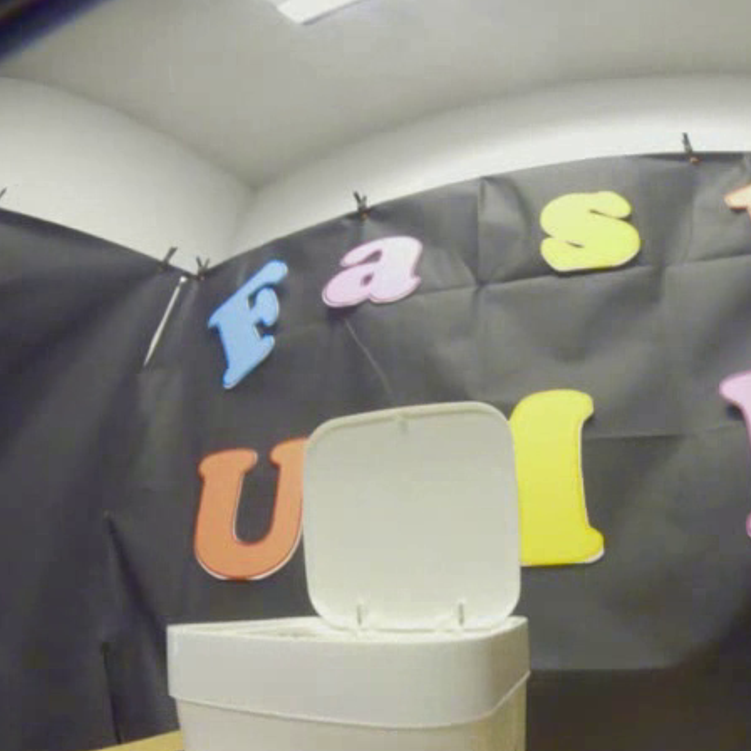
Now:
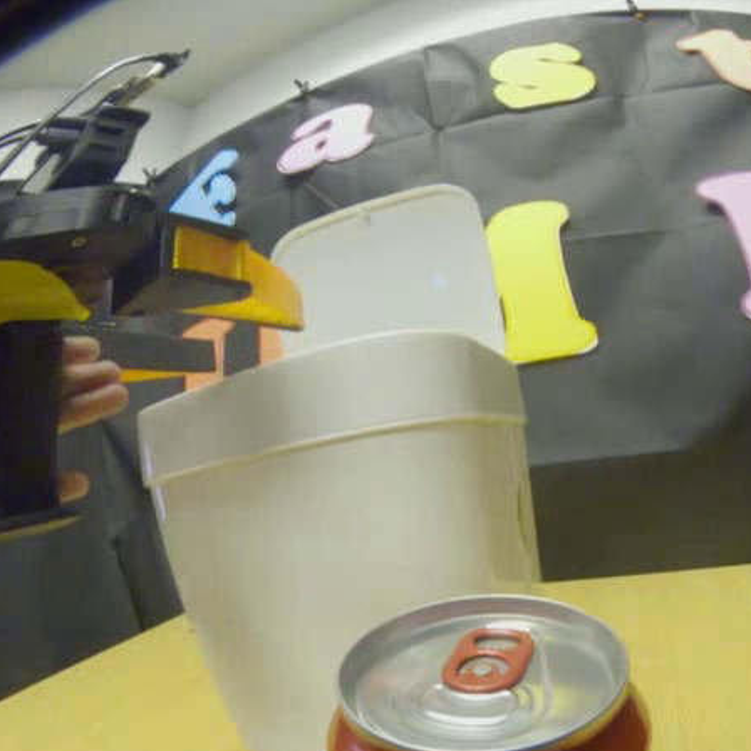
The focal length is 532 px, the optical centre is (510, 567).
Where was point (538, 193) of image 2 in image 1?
[567, 380]
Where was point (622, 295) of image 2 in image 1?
[634, 504]
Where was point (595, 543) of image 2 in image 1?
[578, 742]
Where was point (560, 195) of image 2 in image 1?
[588, 384]
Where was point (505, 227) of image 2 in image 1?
[530, 415]
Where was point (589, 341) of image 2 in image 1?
[595, 551]
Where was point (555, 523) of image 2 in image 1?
[543, 727]
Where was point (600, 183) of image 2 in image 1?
[629, 373]
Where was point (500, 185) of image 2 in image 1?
[531, 365]
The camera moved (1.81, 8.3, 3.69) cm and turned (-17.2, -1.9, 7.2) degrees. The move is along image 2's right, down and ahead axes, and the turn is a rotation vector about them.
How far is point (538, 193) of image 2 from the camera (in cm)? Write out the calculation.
In image 1: (567, 380)
Lens distortion: too large to triangulate
Depth by eye ≈ 62.5 cm
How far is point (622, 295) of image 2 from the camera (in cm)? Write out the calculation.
In image 1: (634, 504)
Lens distortion: too large to triangulate
Depth by eye ≈ 63.1 cm
